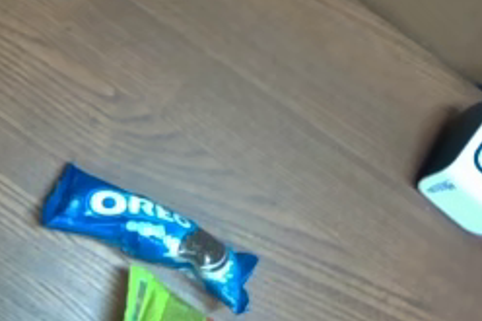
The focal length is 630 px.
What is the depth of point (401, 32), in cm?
71.2
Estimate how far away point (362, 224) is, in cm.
62.1
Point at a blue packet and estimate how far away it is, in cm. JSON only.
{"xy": [94, 209], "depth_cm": 51.6}
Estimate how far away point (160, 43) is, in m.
0.62
